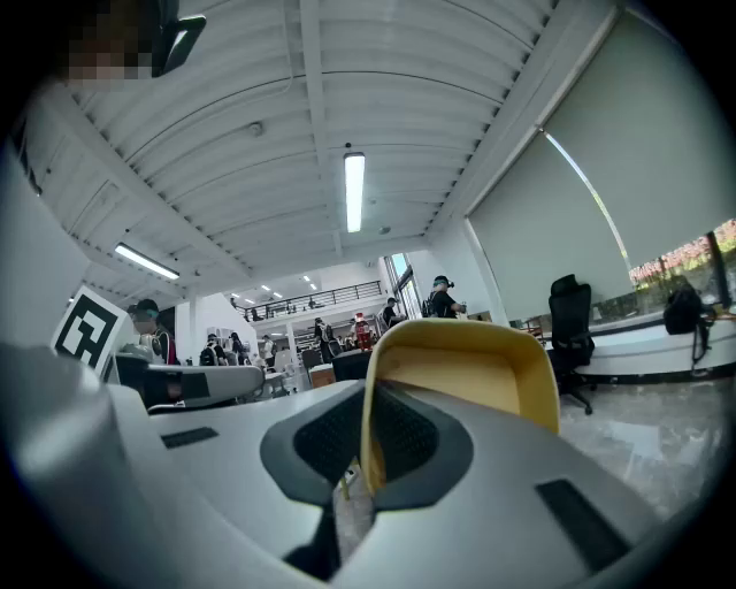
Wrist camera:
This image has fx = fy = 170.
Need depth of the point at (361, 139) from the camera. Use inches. ~56.2 inches
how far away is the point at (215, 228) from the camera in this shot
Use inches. ~73.4 inches
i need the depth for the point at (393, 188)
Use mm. ~2200 millimeters
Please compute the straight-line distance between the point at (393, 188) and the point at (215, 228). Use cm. ~257.4 centimeters
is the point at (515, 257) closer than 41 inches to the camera no
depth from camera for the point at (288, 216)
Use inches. ~86.8 inches
